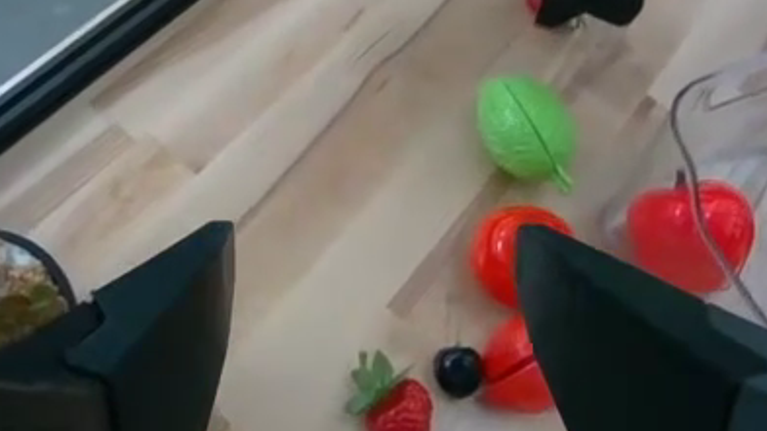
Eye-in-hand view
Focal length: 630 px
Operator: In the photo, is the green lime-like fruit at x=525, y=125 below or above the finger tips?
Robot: above
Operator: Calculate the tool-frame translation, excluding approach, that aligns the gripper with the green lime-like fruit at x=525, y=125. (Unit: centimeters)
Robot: right 10.2cm; down 5.5cm
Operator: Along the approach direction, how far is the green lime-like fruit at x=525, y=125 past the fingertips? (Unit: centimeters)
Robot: 23.0cm
